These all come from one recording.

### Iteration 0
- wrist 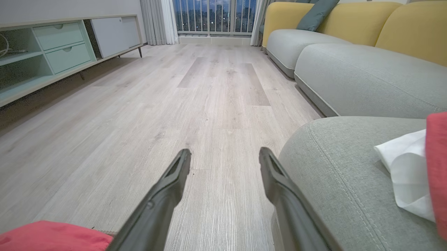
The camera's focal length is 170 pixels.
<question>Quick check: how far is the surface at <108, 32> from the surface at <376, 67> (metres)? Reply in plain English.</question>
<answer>Between the surface at <108, 32> and the surface at <376, 67>, the distance is 2.12 m.</answer>

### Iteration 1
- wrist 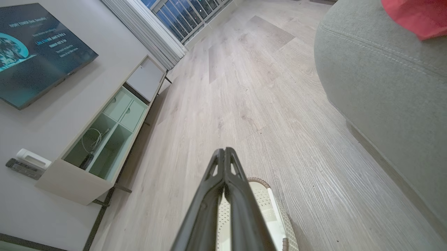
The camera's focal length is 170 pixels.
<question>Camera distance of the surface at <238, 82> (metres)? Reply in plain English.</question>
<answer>Relative to the camera, the surface at <238, 82> sits at a depth of 1.29 m.</answer>
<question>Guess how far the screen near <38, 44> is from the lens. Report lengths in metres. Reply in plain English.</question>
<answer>Measured from the camera, the screen near <38, 44> is 1.52 m away.</answer>
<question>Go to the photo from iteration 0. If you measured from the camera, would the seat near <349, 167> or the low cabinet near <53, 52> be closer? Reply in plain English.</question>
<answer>Checking the seat near <349, 167> against the low cabinet near <53, 52>, the one with less depth is the seat.</answer>
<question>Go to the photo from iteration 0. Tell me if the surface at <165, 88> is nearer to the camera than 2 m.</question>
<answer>yes</answer>
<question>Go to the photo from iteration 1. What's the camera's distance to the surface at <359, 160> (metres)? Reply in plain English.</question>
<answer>The estimated depth of the surface at <359, 160> from the camera is 0.49 m.</answer>
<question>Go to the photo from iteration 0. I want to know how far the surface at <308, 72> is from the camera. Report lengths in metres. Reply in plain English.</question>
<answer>The image puts the surface at <308, 72> at a depth of 1.28 m.</answer>
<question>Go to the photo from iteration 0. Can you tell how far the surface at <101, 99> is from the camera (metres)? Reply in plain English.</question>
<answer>The image puts the surface at <101, 99> at a depth of 1.30 m.</answer>
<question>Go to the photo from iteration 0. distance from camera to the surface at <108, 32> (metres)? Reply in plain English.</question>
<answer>Along the camera's viewing axis, the surface at <108, 32> is 1.67 m out.</answer>
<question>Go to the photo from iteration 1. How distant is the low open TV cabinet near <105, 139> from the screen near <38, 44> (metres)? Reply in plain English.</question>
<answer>The estimated distance from the low open TV cabinet near <105, 139> to the screen near <38, 44> is 1.16 m.</answer>
